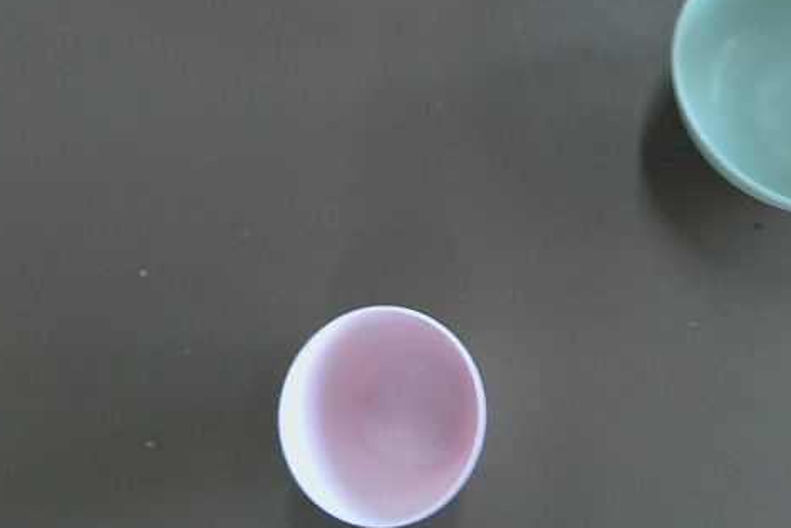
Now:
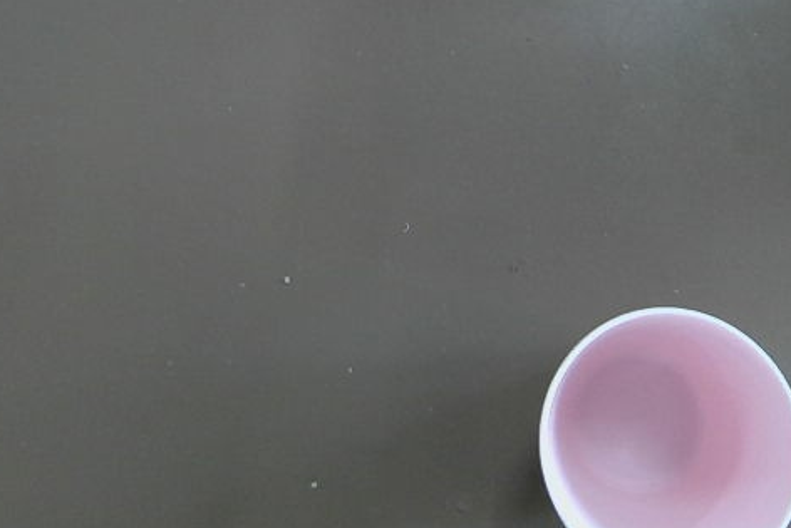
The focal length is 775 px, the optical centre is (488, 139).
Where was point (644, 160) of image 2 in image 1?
[447, 185]
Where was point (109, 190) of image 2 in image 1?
[5, 192]
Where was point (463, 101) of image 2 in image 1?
[302, 129]
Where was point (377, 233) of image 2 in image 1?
[220, 238]
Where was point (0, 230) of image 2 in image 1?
out of view
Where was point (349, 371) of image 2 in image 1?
[186, 351]
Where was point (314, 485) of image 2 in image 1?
[149, 444]
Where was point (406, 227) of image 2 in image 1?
[244, 233]
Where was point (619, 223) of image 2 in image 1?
[420, 238]
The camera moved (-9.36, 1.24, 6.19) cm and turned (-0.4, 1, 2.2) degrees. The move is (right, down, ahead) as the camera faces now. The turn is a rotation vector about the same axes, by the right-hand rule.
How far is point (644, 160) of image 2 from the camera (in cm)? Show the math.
Match in image 1: (447, 185)
Lens distortion: small
Corrected for the turn = (447, 185) rotated by (0.4, -1, -2.2) degrees = (435, 181)
Parallax in x = 435 - 644 = -209 px
Pixels from centre = 435 - 488 = -53 px
Depth = (focal length * move right - pixels from centre * move ahead) / parallax = (775 * (-9.36) - (-53) * 6.19) / (-209) = (-7254 - (-328.07)) / (-209) = -6925.93 / (-209) = 33.1 cm
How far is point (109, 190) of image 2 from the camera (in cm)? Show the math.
Match in image 1: (5, 192)
Lens distortion: small
Corrected for the turn = (5, 192) rotated by (0.4, -1, -2.2) degrees = (-11, 206)
Parallax in x = -11 - 109 = -120 px
Pixels from centre = -11 - 488 = -499 px
Depth = (focal length * move right - pixels from centre * move ahead) / parallax = (775 * (-9.36) - (-499) * 6.19) / (-120) = (-7254 - (-3088.81)) / (-120) = -4165.19 / (-120) = 34.7 cm
